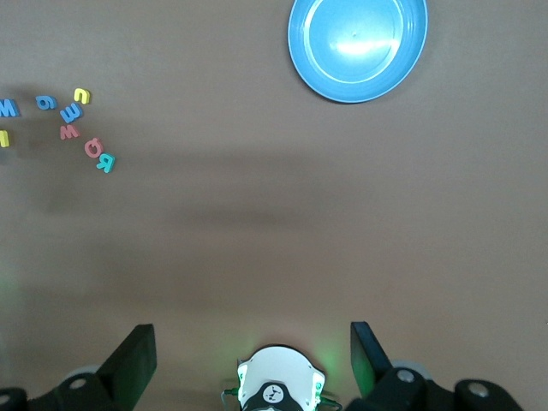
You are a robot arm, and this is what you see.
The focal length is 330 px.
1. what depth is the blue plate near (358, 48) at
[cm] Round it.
50 cm
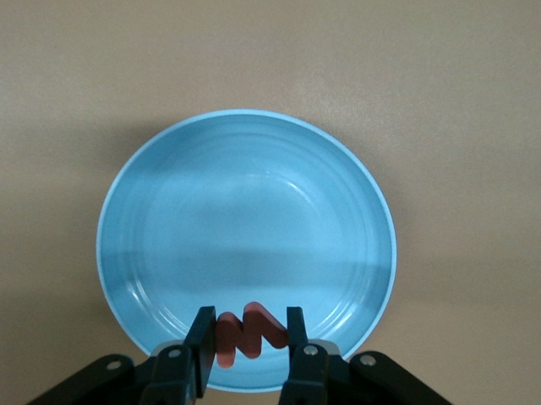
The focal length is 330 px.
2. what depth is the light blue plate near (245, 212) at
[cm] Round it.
23 cm
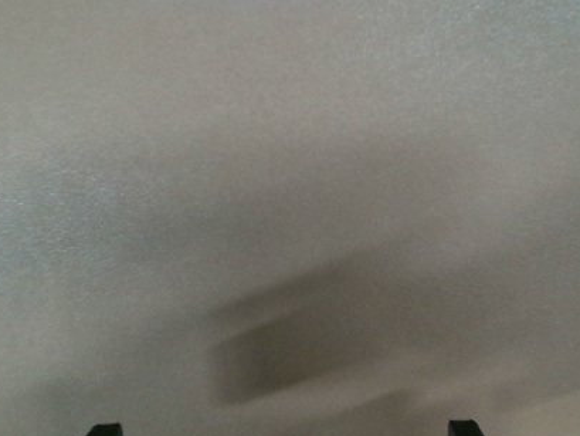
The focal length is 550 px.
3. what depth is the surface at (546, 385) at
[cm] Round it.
16 cm
